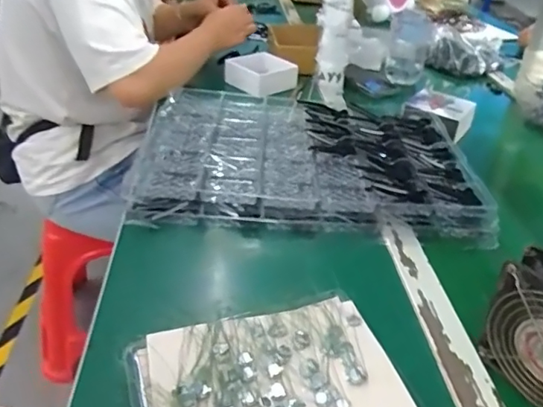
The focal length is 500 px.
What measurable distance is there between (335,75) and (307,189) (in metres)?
0.44

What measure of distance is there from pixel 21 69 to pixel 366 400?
88.2 centimetres

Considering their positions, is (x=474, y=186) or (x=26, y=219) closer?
(x=474, y=186)

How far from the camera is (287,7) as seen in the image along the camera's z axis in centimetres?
168.6

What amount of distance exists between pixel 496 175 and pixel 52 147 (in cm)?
105.3

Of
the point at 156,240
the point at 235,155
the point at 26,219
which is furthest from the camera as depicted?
the point at 26,219

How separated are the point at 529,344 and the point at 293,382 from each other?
0.650 ft

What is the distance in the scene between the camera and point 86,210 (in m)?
1.06

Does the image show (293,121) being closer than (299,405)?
No

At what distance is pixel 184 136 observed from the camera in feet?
2.39

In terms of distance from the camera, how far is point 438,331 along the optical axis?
1.571ft

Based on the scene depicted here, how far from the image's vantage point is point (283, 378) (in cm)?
40.3

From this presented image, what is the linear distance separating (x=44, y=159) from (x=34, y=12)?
293 millimetres

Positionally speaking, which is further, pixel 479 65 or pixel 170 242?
pixel 479 65

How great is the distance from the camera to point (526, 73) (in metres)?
1.03

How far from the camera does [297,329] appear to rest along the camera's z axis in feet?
1.46

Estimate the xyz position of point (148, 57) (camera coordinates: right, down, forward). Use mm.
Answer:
(-211, -252, 865)

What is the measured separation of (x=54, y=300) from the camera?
132.6 cm

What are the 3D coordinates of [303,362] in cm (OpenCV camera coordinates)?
(2.7, 12.7, 41.2)

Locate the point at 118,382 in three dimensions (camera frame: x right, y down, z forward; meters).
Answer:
(-0.117, 0.137, 0.406)

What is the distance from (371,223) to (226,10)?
67.5 cm

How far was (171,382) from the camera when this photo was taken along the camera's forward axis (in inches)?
15.57

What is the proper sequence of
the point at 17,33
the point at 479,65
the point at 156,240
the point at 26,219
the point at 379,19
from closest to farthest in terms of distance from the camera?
the point at 156,240, the point at 17,33, the point at 479,65, the point at 379,19, the point at 26,219
